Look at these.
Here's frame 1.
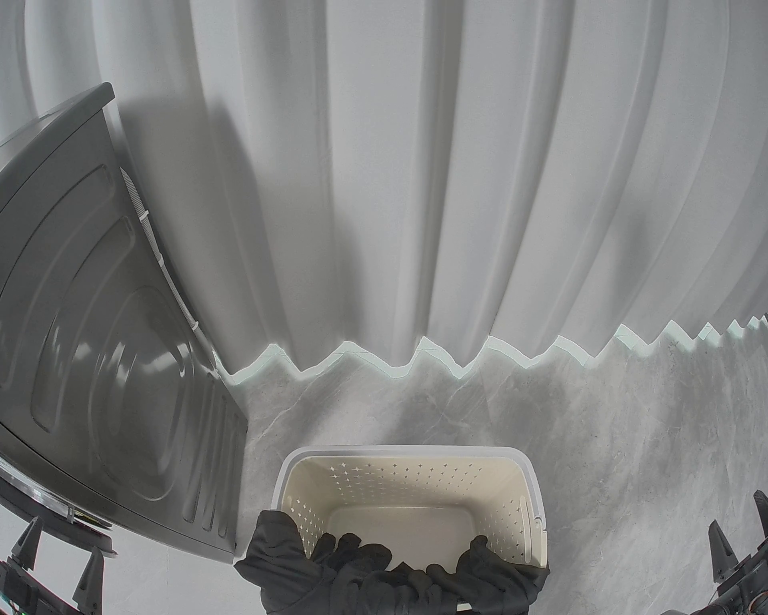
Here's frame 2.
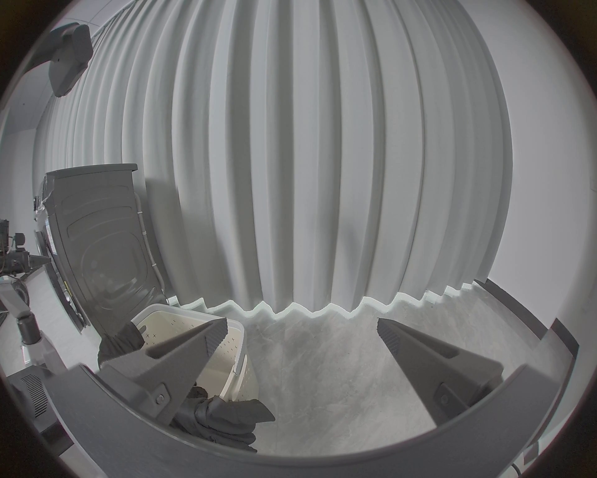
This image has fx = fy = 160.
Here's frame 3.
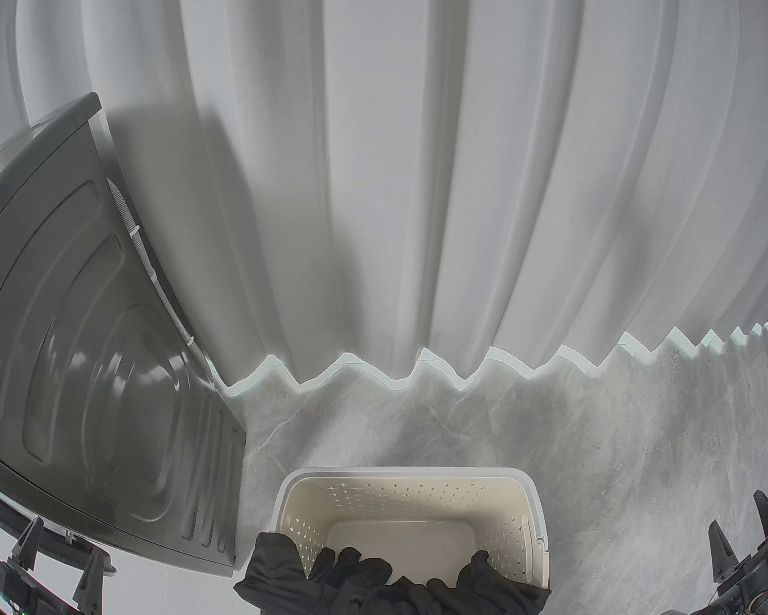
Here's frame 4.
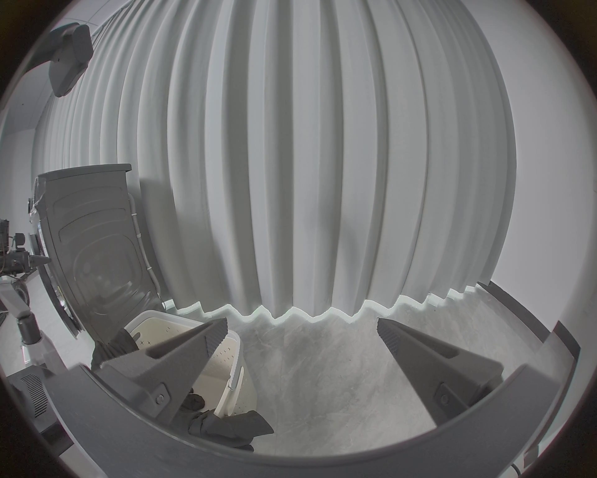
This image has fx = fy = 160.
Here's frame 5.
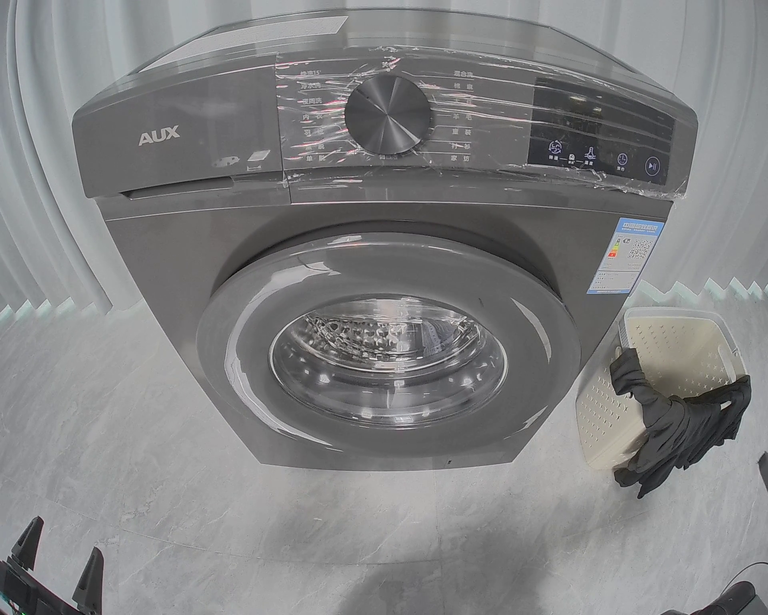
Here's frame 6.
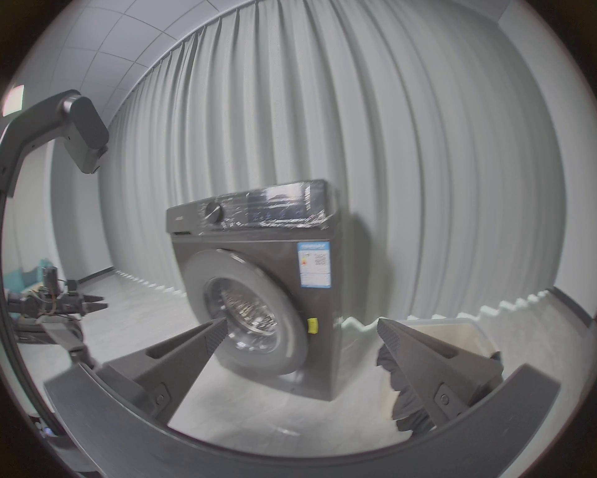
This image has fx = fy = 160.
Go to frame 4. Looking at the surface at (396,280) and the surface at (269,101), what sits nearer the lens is the surface at (269,101).
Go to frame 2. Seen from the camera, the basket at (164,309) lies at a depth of 41.0 centimetres.
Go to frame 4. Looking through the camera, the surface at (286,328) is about 76.7 centimetres away.
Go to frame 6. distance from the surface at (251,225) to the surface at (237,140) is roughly 85.0 centimetres
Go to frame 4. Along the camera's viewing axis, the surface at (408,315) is 77.3 centimetres out.
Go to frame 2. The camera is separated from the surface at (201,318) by 40.7 centimetres.
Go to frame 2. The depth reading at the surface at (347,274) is 78.6 centimetres.
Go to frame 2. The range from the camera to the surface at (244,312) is 86.4 centimetres.
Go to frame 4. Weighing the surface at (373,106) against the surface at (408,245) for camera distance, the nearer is the surface at (373,106).
